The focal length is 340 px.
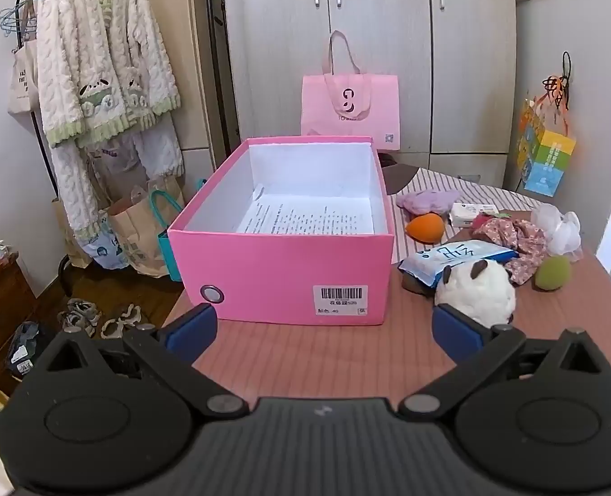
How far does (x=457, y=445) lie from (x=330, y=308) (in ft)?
0.885

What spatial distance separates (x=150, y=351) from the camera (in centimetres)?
8.0

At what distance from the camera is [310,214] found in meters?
0.520

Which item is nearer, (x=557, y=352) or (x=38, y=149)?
(x=557, y=352)

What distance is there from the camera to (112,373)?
65 mm

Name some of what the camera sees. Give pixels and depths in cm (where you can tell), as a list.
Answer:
- open pink box (282, 261): 29.0 cm
- white mesh pouf (558, 227)
- green sponge (553, 272): 32.3 cm
- floral scrunchie (520, 239): 36.0 cm
- orange sponge (426, 227): 42.7 cm
- white panda plush (475, 292): 27.5 cm

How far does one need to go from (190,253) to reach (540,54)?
47.55 inches

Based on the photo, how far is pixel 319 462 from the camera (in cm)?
4.7

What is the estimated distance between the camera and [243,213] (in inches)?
20.45

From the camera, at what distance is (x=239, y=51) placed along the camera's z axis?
3.288 feet

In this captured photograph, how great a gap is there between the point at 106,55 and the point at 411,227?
1.040 metres

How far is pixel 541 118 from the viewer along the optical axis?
0.705 meters

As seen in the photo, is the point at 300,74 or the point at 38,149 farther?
the point at 38,149

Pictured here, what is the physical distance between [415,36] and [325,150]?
776 millimetres

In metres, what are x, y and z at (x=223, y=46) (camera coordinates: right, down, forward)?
(-0.344, -0.807, 1.156)

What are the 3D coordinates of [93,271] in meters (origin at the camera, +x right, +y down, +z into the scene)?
(-1.128, 0.142, 1.532)

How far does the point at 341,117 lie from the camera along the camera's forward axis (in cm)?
100.0

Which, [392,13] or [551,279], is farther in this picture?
[392,13]
